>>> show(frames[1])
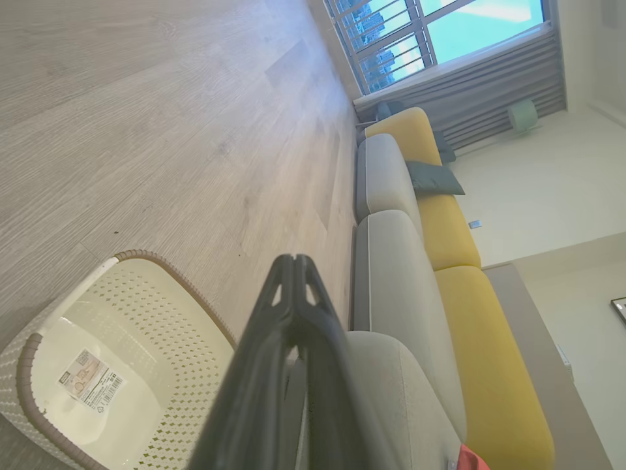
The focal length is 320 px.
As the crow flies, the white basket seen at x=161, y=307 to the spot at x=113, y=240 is 17 centimetres.
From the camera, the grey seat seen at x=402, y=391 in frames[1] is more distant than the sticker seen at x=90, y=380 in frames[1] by 25 centimetres.
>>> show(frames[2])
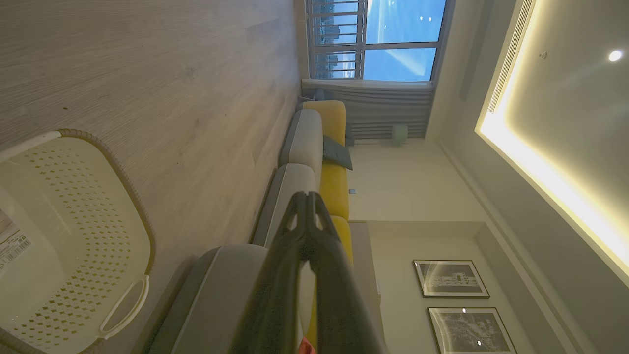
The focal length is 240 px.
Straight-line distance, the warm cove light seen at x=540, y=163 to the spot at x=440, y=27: 268 centimetres.
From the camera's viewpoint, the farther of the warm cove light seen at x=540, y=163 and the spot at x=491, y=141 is the spot at x=491, y=141.
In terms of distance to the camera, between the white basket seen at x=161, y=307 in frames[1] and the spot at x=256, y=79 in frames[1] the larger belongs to the spot at x=256, y=79 in frames[1].
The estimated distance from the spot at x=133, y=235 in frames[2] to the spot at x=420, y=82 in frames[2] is 444 centimetres.
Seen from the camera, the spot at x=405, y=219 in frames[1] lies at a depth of 190 centimetres.
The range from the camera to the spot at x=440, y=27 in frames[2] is 388 centimetres.
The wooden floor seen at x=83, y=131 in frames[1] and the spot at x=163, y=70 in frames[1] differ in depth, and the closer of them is the wooden floor seen at x=83, y=131 in frames[1].
